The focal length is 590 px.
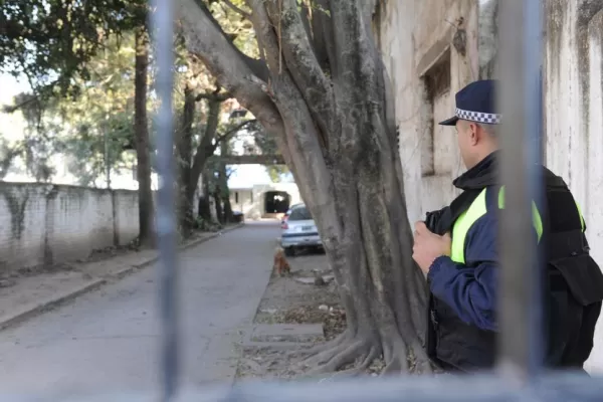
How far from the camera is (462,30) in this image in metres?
5.73

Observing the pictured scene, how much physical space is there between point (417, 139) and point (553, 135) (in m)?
4.24

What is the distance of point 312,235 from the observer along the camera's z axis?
1653 centimetres

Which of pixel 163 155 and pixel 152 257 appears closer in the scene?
pixel 163 155

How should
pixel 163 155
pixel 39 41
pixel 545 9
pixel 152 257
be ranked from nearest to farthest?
pixel 163 155
pixel 545 9
pixel 39 41
pixel 152 257

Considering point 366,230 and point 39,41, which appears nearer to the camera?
point 366,230

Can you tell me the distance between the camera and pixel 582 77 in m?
3.72

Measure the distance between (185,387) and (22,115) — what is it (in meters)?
17.9

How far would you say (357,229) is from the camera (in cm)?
546

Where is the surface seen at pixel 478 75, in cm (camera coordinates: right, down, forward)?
(158, -111, 522)

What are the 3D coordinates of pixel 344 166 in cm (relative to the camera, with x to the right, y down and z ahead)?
(40, -32, 544)

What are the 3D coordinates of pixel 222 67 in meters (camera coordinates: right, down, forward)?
(-0.71, -1.20, 5.29)

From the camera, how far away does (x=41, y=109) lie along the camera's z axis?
14555 mm

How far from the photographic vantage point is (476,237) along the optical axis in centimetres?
194

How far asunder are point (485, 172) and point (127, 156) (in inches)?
1181

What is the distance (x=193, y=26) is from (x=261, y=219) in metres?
47.5

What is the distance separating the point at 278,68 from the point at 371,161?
119cm

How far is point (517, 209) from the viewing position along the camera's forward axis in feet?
3.75

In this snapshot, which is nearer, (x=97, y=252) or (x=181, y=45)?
(x=181, y=45)

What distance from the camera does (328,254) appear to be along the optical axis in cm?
558

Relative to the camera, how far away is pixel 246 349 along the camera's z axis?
637cm

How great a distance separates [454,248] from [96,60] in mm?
15075

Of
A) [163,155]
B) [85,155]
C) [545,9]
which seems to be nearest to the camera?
[163,155]
